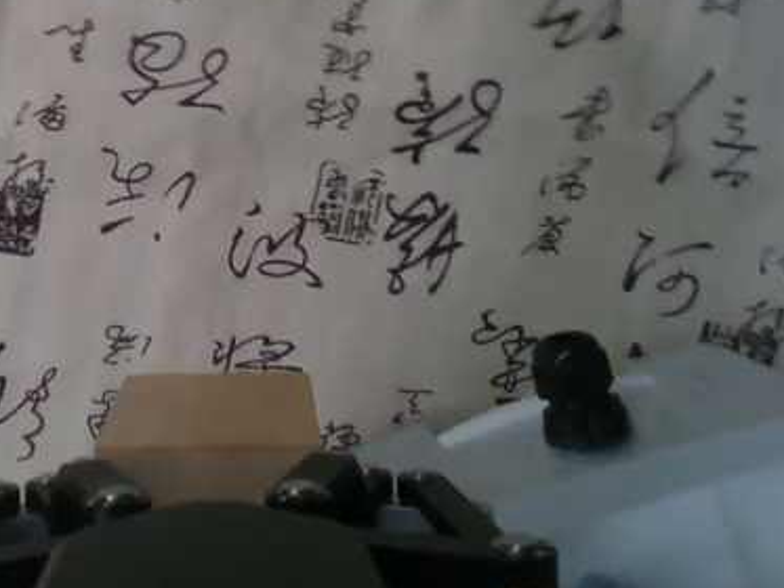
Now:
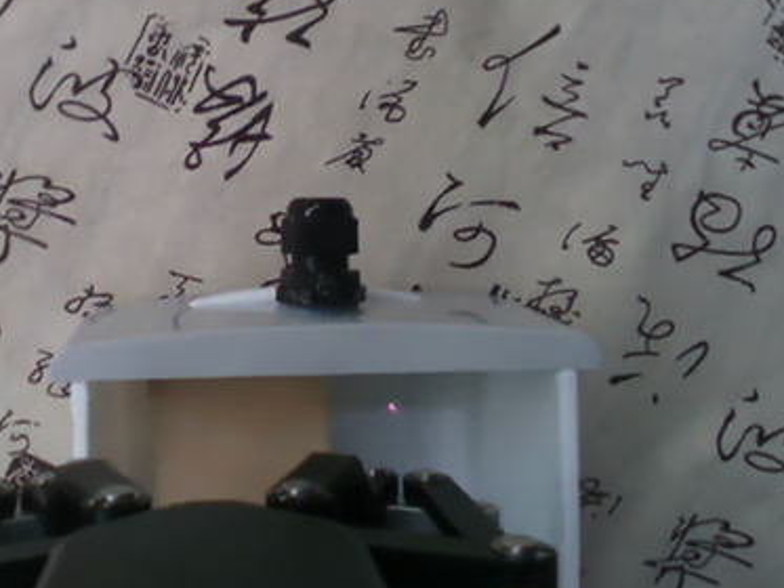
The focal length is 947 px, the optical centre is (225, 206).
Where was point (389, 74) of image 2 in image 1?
[562, 157]
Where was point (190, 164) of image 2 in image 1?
[394, 290]
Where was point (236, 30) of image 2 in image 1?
[405, 155]
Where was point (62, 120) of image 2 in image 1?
[265, 280]
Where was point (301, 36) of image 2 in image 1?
[469, 145]
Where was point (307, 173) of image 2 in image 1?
[505, 267]
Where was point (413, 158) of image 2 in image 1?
[601, 227]
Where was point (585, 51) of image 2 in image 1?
[740, 86]
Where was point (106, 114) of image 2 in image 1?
[304, 264]
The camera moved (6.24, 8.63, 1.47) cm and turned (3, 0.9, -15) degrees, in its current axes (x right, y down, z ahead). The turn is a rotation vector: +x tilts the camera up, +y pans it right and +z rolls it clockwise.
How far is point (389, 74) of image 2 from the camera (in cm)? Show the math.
In image 1: (562, 157)
Lens distortion: small
With the camera's turn undone = (562, 157) rotated by (-3, -0.9, 15) degrees = (541, 293)
Parallax in y = 293 - 74 = 219 px
Pixels from centre = 293 - 206 = 87 px
Depth = (focal length · move down - pixels from centre · move ahead) / parallax = (947 · 8.63 - 87 · 1.47) / 219 = (8172.61 - 127.89) / 219 = 8044.72 / 219 = 36.7 cm
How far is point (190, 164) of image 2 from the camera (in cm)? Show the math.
In image 1: (394, 290)
Lens distortion: small
With the camera's turn undone = (394, 290) rotated by (-3, -0.9, 15) degrees = (346, 379)
Parallax in y = 379 - 164 = 215 px
Pixels from centre = 379 - 206 = 173 px
Depth = (focal length · move down - pixels from centre · move ahead) / parallax = (947 · 8.63 - 173 · 1.47) / 215 = (8172.61 - 254.31) / 215 = 7918.3 / 215 = 36.8 cm
